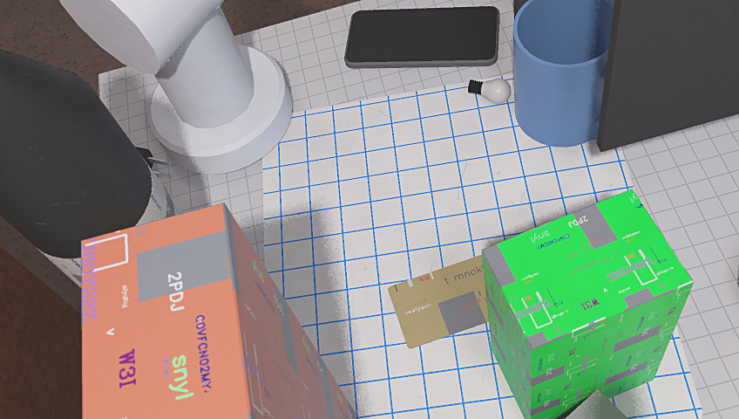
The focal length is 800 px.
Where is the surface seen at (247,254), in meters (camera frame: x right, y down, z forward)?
(-0.052, 0.019, 0.346)

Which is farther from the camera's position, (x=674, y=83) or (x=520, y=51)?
(x=520, y=51)

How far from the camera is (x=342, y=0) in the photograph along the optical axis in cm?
168.0

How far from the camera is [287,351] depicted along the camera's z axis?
37.7cm

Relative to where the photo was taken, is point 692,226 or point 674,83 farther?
point 692,226

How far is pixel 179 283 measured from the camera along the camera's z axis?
1.016 feet

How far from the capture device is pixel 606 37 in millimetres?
628

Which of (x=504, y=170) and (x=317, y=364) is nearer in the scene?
(x=317, y=364)

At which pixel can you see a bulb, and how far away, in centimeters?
(491, 90), 67.9 centimeters

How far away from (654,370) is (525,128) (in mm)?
229

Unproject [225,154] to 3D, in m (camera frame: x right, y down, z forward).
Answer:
(-0.122, -0.046, 0.680)

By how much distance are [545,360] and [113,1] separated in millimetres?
356

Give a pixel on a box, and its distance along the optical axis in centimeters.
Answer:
(583,305), 42.2 centimeters

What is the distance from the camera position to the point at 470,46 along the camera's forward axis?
2.378 feet

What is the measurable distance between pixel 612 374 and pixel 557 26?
28.9 cm

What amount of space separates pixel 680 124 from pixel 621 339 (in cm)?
16.1

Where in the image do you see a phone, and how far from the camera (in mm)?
(423, 37), 739 mm

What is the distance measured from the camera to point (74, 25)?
1779mm

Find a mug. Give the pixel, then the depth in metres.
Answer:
(557, 89), 0.599 metres

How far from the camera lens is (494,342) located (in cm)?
55.0

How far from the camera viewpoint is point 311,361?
0.440 metres
